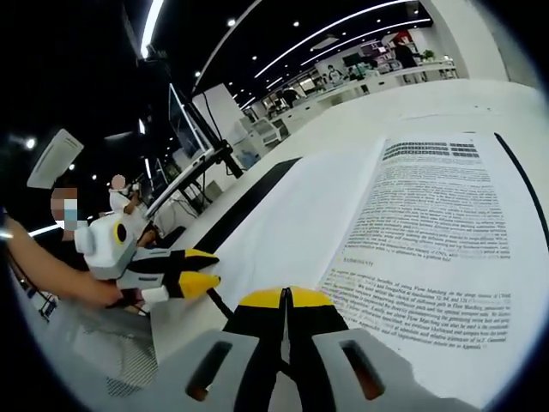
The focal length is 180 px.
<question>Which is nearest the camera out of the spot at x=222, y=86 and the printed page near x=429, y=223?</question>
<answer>the printed page near x=429, y=223</answer>
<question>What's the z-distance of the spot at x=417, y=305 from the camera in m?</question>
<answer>0.065m</answer>
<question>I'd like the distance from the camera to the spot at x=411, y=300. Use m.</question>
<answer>0.070m</answer>
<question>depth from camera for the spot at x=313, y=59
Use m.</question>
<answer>4.348m</answer>
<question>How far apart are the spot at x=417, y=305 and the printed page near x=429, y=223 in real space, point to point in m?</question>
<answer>0.062m</answer>
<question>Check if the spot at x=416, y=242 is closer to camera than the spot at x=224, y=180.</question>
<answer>yes</answer>
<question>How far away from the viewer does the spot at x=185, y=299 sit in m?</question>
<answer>0.203m</answer>
